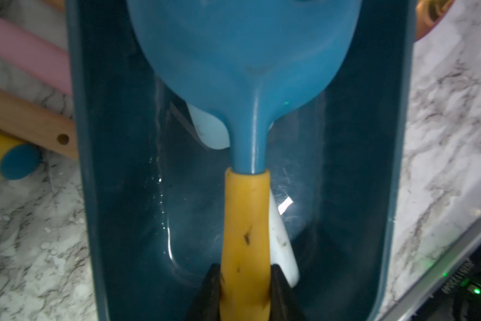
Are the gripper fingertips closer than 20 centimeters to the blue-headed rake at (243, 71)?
yes
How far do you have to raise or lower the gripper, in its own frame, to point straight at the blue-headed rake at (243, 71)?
8.7 centimeters up
